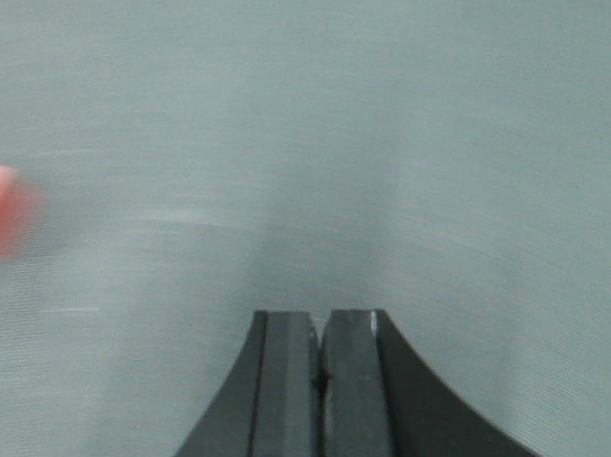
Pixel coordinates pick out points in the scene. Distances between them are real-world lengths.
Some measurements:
Distance, point x=389, y=194 to point x=139, y=392? -> 5.6 in
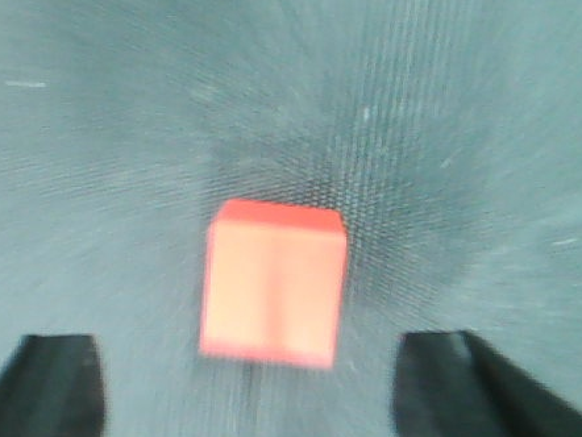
Distance, point x=62, y=130 to point x=319, y=113? -> 3.1 in
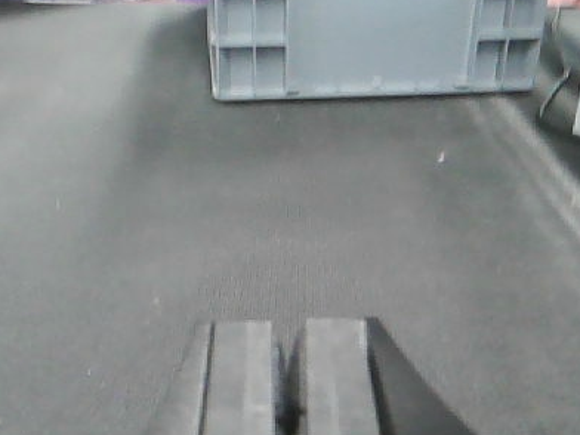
Distance, point x=344, y=221 to point x=438, y=345? -> 6.7 in
